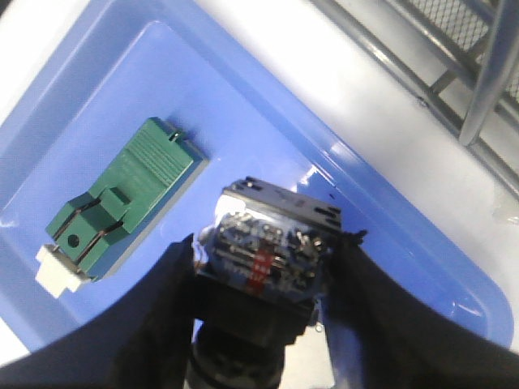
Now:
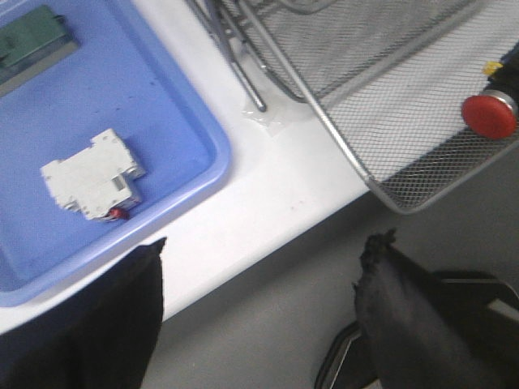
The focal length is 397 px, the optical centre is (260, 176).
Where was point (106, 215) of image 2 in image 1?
out of view
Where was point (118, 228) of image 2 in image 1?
out of view
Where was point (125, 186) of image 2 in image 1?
out of view
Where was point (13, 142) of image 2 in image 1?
hidden
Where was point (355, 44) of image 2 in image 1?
out of view
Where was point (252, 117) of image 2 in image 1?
[514, 219]
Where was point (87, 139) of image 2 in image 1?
hidden
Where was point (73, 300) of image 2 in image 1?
on the gripper
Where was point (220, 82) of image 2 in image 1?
[443, 168]
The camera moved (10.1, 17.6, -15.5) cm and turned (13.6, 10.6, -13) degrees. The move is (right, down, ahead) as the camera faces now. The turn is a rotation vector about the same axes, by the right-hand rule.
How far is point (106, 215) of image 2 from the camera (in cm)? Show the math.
Same point in image 1: out of view, so can't triangulate
Depth ≈ 35.0 cm
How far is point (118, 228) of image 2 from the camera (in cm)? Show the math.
Same point in image 1: out of view, so can't triangulate
Depth ≈ 35.3 cm
